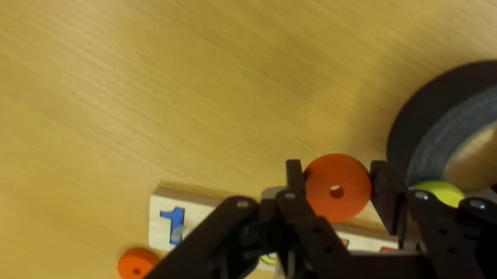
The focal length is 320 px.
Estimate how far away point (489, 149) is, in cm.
21.9
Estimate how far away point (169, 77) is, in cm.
21.5
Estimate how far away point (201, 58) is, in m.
0.208
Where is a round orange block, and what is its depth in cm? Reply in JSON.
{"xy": [323, 188], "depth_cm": 15.8}
